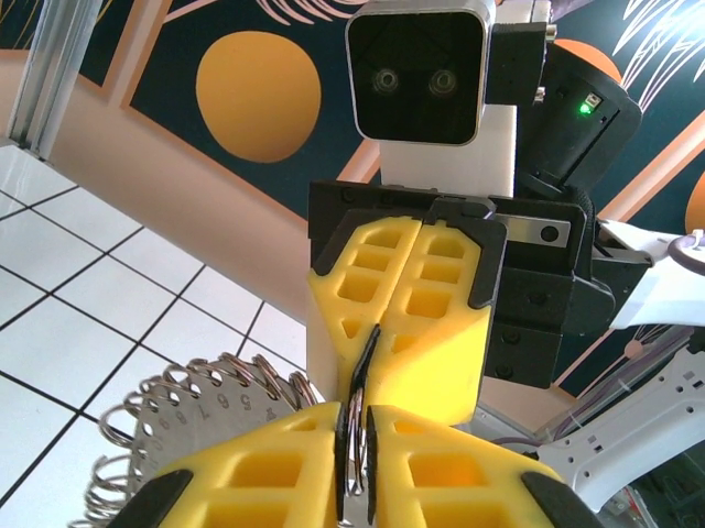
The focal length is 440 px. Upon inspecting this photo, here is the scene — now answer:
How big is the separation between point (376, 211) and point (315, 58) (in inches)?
20.06

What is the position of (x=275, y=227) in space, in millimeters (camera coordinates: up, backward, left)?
(62, -692, 118)

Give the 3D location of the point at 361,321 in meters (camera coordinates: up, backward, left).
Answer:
(-0.014, -0.110, -0.003)

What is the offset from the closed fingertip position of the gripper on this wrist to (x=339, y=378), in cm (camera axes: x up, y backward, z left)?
(0.7, -1.0, 0.4)

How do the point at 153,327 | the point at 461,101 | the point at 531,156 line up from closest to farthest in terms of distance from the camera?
the point at 461,101 → the point at 531,156 → the point at 153,327

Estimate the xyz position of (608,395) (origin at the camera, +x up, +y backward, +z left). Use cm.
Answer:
(-22.7, -76.0, -45.5)

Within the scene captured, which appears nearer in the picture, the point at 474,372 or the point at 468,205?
the point at 474,372

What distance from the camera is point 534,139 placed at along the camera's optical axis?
0.20 metres

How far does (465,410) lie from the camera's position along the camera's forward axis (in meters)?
0.12

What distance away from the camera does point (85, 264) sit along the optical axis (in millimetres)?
499

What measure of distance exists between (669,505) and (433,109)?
12.683ft

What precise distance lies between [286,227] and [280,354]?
0.21 metres

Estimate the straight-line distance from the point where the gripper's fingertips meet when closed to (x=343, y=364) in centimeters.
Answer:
1.4

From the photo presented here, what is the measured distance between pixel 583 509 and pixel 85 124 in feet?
2.50

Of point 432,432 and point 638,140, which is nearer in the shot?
point 432,432

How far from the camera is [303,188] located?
2.182ft

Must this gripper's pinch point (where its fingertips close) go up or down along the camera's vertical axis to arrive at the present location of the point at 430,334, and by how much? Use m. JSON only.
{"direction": "up", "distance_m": 0.018}

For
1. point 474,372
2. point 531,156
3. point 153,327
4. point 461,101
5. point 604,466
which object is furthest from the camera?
point 153,327

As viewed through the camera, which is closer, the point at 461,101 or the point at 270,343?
the point at 461,101

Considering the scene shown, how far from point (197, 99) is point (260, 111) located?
91 mm

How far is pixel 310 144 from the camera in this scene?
2.086ft

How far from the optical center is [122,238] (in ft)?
1.87

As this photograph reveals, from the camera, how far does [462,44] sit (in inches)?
5.08

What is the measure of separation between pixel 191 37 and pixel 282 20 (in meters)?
0.13

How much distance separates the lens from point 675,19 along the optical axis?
53.1 centimetres

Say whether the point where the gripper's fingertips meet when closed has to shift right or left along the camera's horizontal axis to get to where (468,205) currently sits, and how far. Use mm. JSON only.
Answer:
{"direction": "right", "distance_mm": 39}

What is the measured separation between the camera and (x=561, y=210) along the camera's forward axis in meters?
0.16
